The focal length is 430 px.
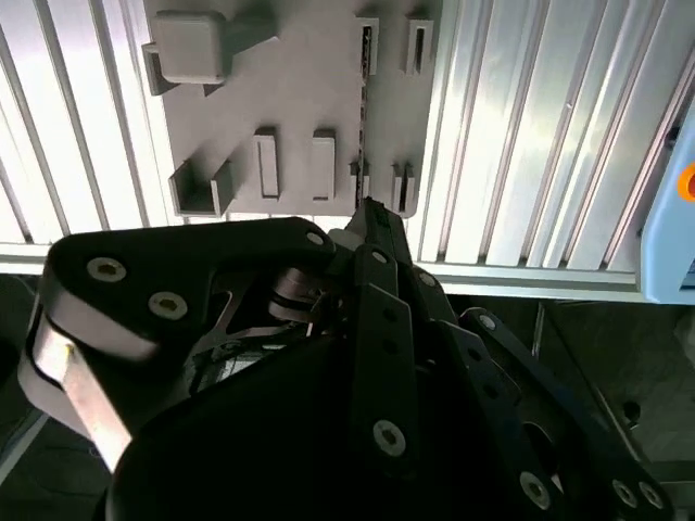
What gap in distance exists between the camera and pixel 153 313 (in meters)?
0.073

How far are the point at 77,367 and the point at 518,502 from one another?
76mm

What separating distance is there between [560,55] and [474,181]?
111 millimetres

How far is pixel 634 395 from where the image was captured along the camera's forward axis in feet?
5.094

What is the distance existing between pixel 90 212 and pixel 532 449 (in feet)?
1.388

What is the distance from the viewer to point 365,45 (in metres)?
0.289

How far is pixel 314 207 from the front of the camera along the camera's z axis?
377 millimetres

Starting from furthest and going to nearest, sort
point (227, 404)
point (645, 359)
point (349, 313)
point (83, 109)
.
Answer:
point (645, 359) → point (83, 109) → point (349, 313) → point (227, 404)

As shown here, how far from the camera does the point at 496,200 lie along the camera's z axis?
37.9cm

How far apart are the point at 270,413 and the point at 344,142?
30.0 centimetres

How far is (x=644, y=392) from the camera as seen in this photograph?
60.65 inches

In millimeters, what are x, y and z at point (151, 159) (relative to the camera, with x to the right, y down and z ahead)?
(-166, -84, 365)

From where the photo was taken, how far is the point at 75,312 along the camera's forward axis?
0.071m

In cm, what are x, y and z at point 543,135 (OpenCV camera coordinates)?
(15.9, -9.8, 34.4)

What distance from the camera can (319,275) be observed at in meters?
0.115

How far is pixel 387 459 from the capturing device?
0.064 metres

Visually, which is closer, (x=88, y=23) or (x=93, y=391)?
(x=93, y=391)

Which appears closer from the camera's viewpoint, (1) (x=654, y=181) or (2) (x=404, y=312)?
(2) (x=404, y=312)

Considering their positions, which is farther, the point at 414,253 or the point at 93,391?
the point at 414,253

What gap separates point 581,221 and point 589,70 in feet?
0.433

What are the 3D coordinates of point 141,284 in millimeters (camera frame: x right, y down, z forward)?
(-37, 5, 77)

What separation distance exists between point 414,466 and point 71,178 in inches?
16.26

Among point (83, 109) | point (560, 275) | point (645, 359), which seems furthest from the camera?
point (645, 359)
